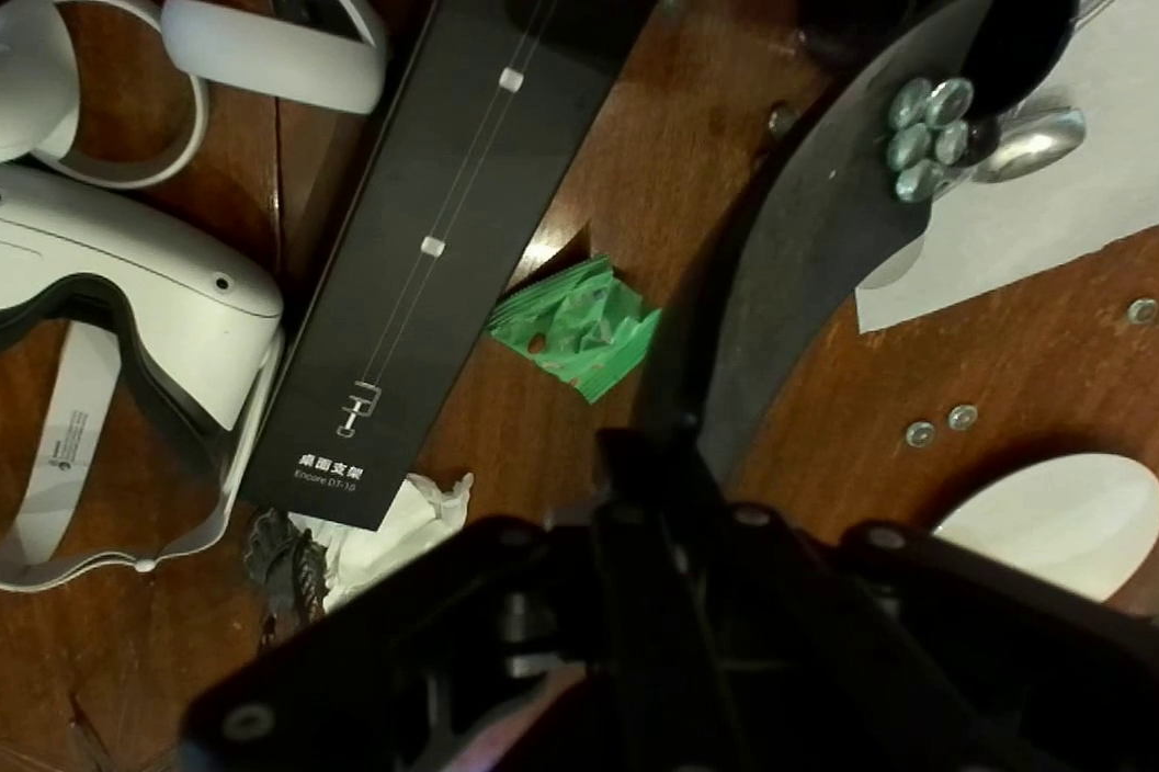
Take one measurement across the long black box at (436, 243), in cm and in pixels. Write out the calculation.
Physical size ≈ 8.5 cm
Endpoints: (353, 200), (507, 280)
Size in pixels = √((507 − 353)² + (280 − 200)²) = 174 px
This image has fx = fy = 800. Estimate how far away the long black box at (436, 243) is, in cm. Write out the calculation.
Depth = focal length × physical size ÷ size in pixels = 800 × 8.5 ÷ 174 = 39.1 cm
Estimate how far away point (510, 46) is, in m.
0.351
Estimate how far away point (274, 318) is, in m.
0.403
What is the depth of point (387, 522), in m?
0.546
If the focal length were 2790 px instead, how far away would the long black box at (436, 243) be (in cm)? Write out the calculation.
Depth = focal length × physical size ÷ size in pixels = 2790 × 8.5 ÷ 174 = 136.3 cm
